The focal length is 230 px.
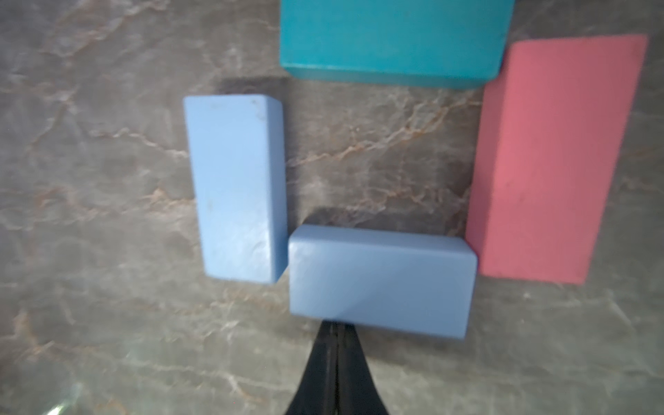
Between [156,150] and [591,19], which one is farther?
[156,150]

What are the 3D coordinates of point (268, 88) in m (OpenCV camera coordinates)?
(-0.023, -0.039, 0.084)

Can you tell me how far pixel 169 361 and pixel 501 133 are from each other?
17.4cm

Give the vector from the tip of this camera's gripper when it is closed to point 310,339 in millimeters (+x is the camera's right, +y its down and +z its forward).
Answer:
(-11, 7, 10)

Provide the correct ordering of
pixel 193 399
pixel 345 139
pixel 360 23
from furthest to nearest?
pixel 193 399 > pixel 345 139 > pixel 360 23

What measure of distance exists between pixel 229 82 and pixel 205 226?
0.165 feet

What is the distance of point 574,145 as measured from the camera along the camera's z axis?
0.200 ft

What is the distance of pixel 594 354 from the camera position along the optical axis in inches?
3.38

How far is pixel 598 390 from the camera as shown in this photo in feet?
0.29

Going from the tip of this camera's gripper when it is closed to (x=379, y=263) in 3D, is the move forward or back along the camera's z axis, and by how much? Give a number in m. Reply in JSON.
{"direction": "back", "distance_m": 0.019}

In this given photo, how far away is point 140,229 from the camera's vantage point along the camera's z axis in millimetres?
107

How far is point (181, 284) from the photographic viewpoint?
110 mm

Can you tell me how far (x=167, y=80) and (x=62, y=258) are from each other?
0.352ft

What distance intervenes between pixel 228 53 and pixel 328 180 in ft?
0.18

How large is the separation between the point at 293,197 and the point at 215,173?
28 millimetres

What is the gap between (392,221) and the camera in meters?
0.09

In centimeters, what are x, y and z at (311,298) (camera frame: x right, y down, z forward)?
(-0.7, 3.2, 8.3)

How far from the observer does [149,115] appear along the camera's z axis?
9.4cm

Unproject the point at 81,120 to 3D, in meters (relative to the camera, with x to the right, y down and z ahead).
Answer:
(-0.108, -0.033, 0.100)

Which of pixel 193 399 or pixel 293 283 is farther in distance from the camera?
pixel 193 399

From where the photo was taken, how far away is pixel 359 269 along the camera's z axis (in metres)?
0.08

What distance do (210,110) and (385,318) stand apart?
8.6cm

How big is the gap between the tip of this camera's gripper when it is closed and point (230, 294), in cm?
5.0

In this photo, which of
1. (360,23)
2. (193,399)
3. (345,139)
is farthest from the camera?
(193,399)

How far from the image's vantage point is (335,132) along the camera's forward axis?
0.274 feet

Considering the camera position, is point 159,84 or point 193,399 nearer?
point 159,84

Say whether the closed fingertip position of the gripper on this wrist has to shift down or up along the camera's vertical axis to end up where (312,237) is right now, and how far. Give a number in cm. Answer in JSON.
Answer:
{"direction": "up", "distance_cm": 4.0}
